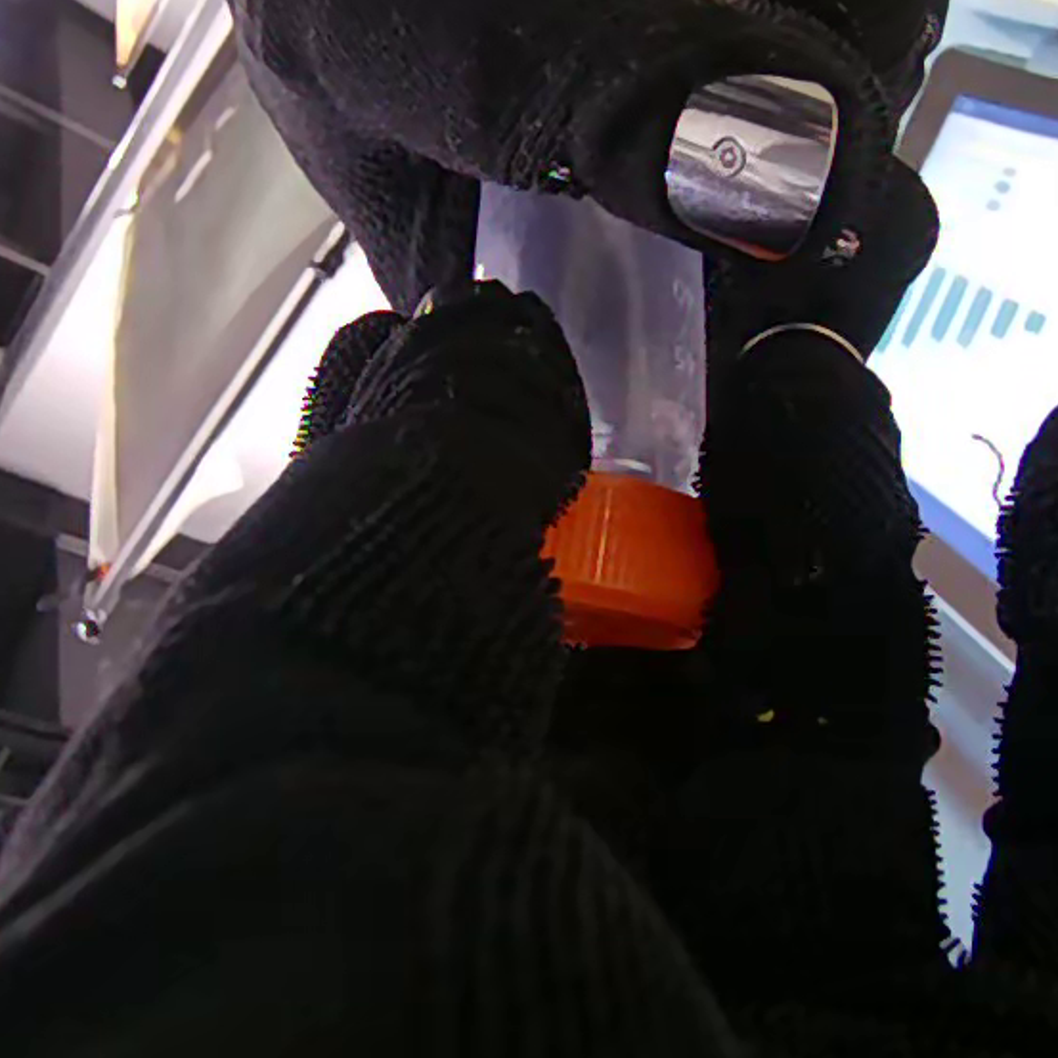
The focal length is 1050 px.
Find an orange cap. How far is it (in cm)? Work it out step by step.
Position in the image: (626, 540)
Endpoints: (627, 647), (636, 479)
Size in pixels = √((636 − 627)² + (647 − 479)²) = 168 px
Real size ≈ 2.0 cm
Distance = focal length × real size / size in pixels = 1050 × 2.0 / 168 = 12.5 cm
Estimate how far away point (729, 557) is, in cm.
12.8
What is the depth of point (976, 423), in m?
0.731
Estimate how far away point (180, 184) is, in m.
2.163
